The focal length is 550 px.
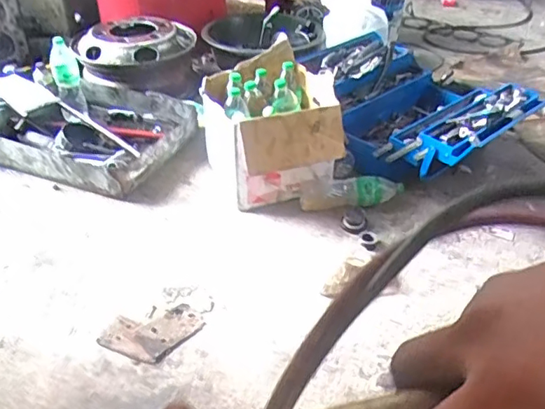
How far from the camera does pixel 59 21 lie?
2138 mm

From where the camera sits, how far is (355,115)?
154.7 cm

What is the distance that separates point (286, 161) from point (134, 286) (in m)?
0.429

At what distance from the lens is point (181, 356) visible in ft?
3.330

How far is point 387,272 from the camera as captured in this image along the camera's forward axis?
1.439 ft

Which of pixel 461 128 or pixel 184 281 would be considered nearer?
pixel 184 281

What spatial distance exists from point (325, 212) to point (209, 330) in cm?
42.8

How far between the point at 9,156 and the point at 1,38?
0.578 meters

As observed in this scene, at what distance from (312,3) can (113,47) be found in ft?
2.301

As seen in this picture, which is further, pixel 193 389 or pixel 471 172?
pixel 471 172

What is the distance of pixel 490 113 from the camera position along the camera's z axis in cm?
135.6

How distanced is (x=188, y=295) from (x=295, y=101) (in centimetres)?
52.8

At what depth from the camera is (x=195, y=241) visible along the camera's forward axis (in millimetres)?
1275

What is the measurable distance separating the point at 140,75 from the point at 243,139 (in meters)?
0.616

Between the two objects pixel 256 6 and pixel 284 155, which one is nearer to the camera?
pixel 284 155

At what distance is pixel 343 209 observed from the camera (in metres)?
1.323

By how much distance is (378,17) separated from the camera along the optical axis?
5.451ft

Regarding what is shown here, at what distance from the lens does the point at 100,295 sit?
3.700ft

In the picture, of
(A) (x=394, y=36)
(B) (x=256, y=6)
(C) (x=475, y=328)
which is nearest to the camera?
(C) (x=475, y=328)

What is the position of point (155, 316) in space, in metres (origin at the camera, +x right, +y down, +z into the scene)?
(-0.234, 0.225, 1.095)

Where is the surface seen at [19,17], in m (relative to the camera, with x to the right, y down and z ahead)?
(-0.836, -0.621, 1.810)

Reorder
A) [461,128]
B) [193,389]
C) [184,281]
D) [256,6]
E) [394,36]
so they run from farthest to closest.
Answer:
[256,6] > [394,36] > [461,128] > [184,281] > [193,389]

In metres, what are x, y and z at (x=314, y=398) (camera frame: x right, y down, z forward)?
(0.075, 0.343, 0.968)
